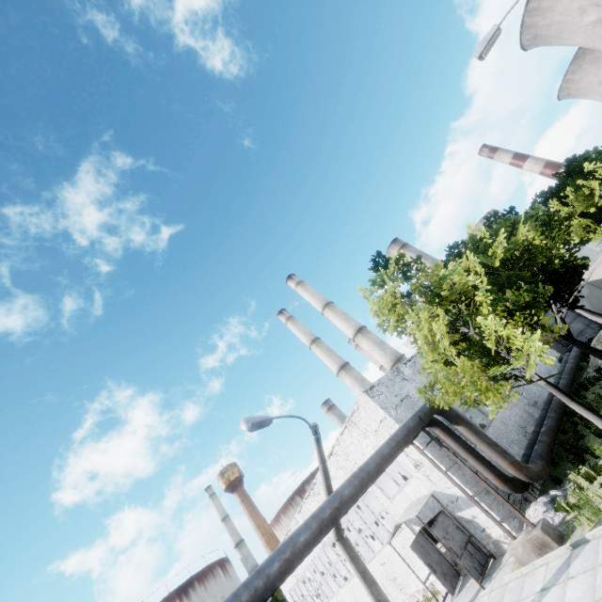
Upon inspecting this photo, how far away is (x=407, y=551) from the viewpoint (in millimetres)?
15641

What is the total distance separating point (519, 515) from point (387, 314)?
25.7 feet

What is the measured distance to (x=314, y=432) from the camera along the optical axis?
32.2ft

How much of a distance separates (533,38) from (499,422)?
102245 millimetres

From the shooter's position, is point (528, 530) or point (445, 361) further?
point (445, 361)

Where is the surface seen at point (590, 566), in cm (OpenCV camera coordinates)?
(726, 667, 755)

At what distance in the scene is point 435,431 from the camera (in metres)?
13.4

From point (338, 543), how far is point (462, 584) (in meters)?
7.78

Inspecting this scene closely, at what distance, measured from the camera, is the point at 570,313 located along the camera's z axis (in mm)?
25828

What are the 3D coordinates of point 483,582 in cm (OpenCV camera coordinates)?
(706, 1092, 1167)

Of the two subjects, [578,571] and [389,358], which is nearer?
[578,571]

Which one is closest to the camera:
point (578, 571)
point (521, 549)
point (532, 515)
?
point (578, 571)

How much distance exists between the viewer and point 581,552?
26.8 feet

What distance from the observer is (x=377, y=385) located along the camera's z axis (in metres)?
16.1

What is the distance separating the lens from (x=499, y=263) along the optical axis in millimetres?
13016

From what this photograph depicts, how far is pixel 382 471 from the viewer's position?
10984 millimetres

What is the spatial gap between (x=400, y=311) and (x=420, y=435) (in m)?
6.51

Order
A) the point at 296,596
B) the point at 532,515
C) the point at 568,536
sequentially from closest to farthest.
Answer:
the point at 568,536 < the point at 532,515 < the point at 296,596

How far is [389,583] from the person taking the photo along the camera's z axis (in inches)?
677

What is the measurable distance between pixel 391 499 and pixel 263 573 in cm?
1107

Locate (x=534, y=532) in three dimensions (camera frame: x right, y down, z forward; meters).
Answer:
(7.38, 7.32, 9.50)

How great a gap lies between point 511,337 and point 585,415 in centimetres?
335

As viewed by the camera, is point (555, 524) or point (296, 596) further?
point (296, 596)
